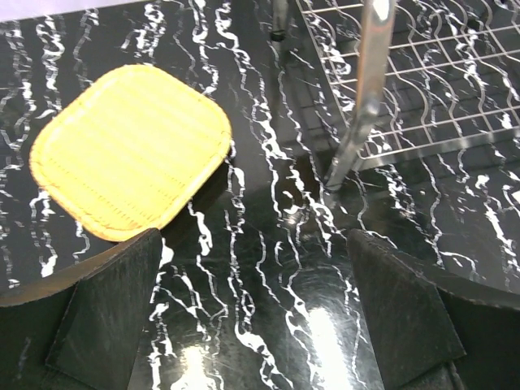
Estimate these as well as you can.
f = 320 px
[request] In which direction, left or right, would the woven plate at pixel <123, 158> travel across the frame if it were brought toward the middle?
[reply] right
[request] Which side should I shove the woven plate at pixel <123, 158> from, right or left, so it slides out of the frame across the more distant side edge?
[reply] left
